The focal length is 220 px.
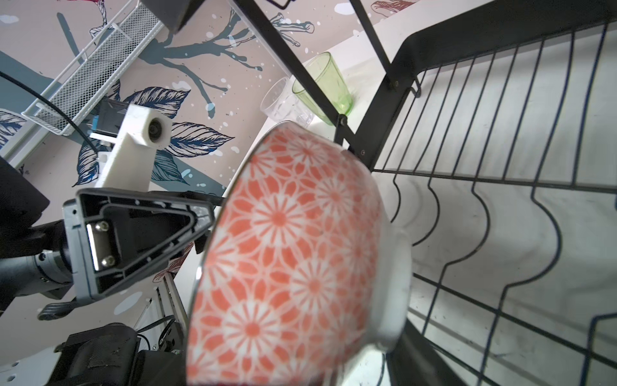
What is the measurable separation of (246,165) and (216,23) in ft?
2.461

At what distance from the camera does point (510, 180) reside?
0.577 ft

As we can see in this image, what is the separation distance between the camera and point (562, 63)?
195 mm

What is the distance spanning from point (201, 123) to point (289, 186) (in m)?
0.658

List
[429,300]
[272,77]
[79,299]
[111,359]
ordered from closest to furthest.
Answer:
[79,299] → [429,300] → [111,359] → [272,77]

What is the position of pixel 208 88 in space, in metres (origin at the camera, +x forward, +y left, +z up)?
(0.632, 0.288, 0.277)

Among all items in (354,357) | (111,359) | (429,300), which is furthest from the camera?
(111,359)

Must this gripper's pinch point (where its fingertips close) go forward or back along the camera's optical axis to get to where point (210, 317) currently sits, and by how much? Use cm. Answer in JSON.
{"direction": "back", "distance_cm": 4.0}

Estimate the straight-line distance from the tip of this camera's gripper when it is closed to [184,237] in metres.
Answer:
0.103

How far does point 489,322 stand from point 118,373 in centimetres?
40.1

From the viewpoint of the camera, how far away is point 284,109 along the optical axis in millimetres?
433

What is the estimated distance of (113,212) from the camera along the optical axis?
5.65 inches

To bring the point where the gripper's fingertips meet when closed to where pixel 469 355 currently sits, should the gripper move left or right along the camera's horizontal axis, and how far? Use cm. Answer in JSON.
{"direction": "right", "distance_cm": 11.5}

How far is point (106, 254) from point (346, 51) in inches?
22.64

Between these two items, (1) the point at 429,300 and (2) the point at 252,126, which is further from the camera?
(2) the point at 252,126

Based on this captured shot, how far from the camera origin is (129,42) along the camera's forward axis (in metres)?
0.484

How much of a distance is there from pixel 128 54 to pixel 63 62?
120mm

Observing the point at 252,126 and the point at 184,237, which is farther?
the point at 252,126

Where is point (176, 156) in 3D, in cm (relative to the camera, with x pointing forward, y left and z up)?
(59.8, 36.3, 8.5)

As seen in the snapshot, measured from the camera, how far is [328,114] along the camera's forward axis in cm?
19.5

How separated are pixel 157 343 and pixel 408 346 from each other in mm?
554

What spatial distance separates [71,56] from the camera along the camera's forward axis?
460 mm

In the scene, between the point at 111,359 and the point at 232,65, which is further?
the point at 232,65

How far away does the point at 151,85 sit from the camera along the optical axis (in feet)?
1.803

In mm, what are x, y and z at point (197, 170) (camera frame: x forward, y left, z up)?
(634, 321, 52)

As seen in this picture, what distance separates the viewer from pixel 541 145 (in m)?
0.173

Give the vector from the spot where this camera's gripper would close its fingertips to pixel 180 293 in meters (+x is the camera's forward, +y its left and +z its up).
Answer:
(0.402, 0.291, -0.173)
